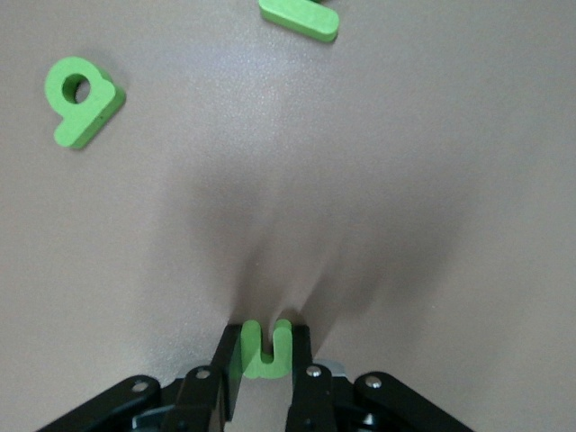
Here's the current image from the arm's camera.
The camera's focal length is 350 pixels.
Seen from the camera, the spot at pixel (448, 87) lies at a depth of 139 millimeters.
In the real scene, the spot at pixel (521, 101) and the spot at pixel (530, 327) are separated by 99 millimeters, point to point.
The spot at pixel (140, 86) sits 139 millimeters from the camera.
Seen from the camera, the spot at pixel (274, 311) lies at a depth of 154 millimeters.
